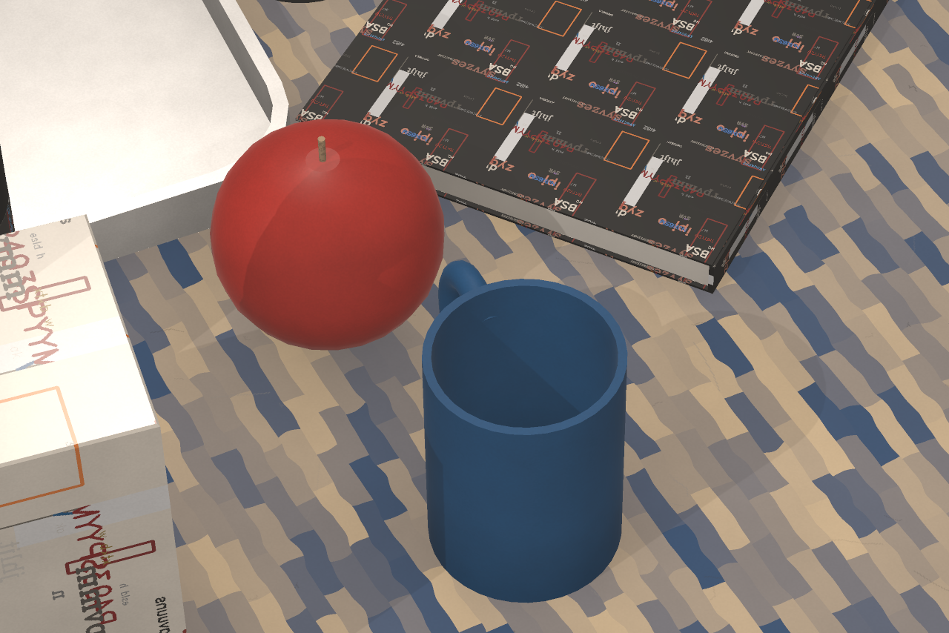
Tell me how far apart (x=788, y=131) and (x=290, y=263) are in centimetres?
21.0

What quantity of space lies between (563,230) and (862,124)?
0.126 m

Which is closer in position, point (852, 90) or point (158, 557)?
point (158, 557)

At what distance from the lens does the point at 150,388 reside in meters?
1.201

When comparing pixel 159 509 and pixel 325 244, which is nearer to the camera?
pixel 159 509

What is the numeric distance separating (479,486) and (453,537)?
0.037 m

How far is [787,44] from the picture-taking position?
129.0 centimetres

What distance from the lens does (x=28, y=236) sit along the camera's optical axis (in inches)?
40.60

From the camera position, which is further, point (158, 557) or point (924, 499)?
point (924, 499)

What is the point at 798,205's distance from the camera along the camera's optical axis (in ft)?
4.118

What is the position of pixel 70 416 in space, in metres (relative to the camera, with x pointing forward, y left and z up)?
(0.984, 0.117, -0.029)

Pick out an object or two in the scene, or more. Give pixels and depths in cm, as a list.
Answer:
- mug (515, 479): 108.8 cm

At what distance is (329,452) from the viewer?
3.874ft

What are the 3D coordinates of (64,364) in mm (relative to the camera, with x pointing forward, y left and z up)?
(998, 120, -14)

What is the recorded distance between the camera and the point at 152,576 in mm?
1032

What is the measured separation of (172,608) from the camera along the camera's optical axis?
1047mm

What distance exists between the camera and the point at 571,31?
4.251 feet

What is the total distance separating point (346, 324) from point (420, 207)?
4.8 cm
